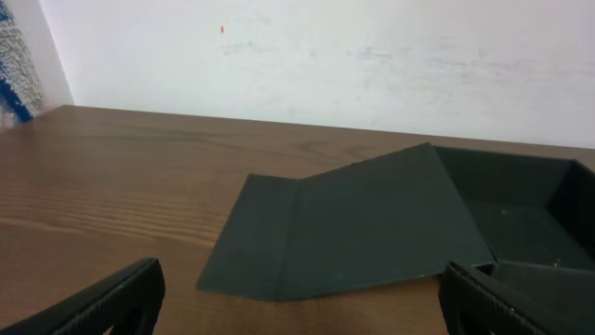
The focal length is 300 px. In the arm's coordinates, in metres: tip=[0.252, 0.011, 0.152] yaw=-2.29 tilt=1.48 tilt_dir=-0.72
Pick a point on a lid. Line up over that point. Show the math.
Lid: at (353, 223)
Spot straight below the gripper: below the image
Error right in the image ≈ 0.069 m
Error up in the image ≈ 0.190 m
Image right, in the arm's axes = (cos(yaw), sin(yaw)) = (cos(-2.29), sin(-2.29)) = (-0.659, -0.752)
Image up, in the arm's axes = (-sin(yaw), cos(yaw)) = (0.752, -0.659)
Move = error right × image right + error up × image up = 0.069 × (-0.659, -0.752) + 0.190 × (0.752, -0.659) = (0.097, -0.177) m
Target = tip + move = (0.252, 0.011) + (0.097, -0.177) = (0.349, -0.166) m
Length of the move = √(0.097² + (-0.177)²) = 0.202 m
Lined up to begin with (within 0.02 m)? 0.202 ≥ 0.02, so no
